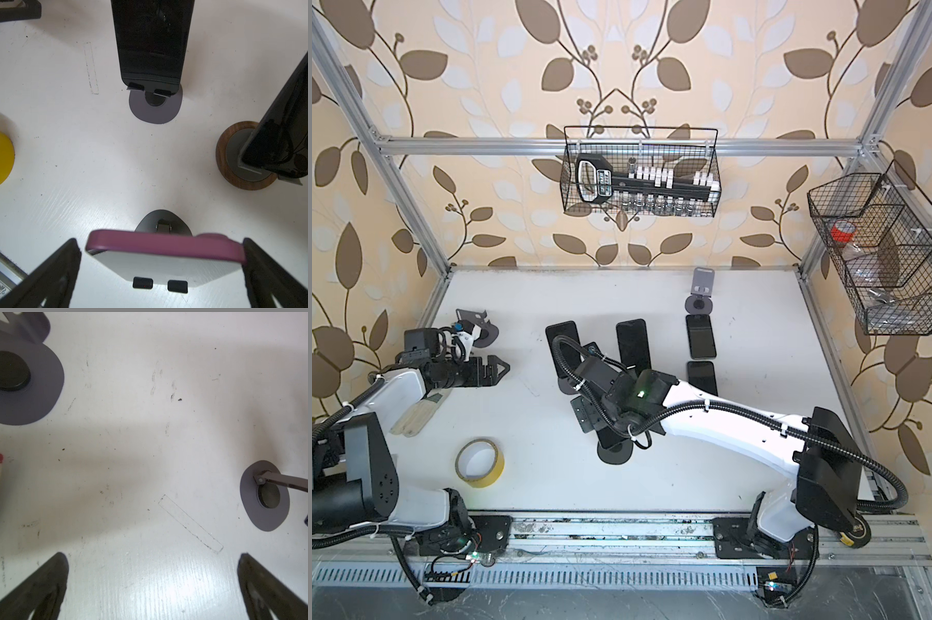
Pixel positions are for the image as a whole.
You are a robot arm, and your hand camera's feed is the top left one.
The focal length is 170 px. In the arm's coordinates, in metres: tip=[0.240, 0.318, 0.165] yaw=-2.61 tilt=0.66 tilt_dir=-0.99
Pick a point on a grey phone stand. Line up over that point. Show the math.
Grey phone stand: pixel (160, 221)
Spot straight below the gripper: (161, 210)
Offset right in the picture ≈ -0.001 m
Offset up in the picture ≈ -0.014 m
Picture right, in the arm's axes = (cos(yaw), sin(yaw)) = (cos(-2.61), sin(-2.61)) = (-0.862, -0.507)
Picture up, in the arm's axes = (-sin(yaw), cos(yaw)) = (0.507, -0.862)
Move = offset right × picture right + offset up × picture up = -0.001 × (-0.862, -0.507) + (-0.014) × (0.507, -0.862) = (-0.006, 0.013) m
Target = tip + move = (0.240, 0.318) + (-0.006, 0.013) = (0.234, 0.331) m
Distance to move = √((-0.006)² + 0.013²) = 0.014 m
Lined up before the move (within 0.02 m)? 0.014 < 0.02, so yes
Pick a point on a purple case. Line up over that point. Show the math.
Purple case: pixel (163, 244)
Spot straight below the gripper: (161, 210)
Offset right in the picture ≈ 0.003 m
Offset up in the picture ≈ 0.009 m (measured in the arm's xy plane; from this camera angle, the point appears below the landing spot)
Picture right, in the arm's axes = (cos(yaw), sin(yaw)) = (cos(-2.61), sin(-2.61)) = (-0.862, -0.507)
Picture up, in the arm's axes = (-sin(yaw), cos(yaw)) = (0.507, -0.862)
Move = offset right × picture right + offset up × picture up = 0.003 × (-0.862, -0.507) + 0.009 × (0.507, -0.862) = (0.002, -0.009) m
Target = tip + move = (0.240, 0.318) + (0.002, -0.009) = (0.242, 0.309) m
Distance to move = √(0.002² + (-0.009)²) = 0.009 m
Lined up before the move (within 0.02 m)? 0.009 < 0.02, so yes
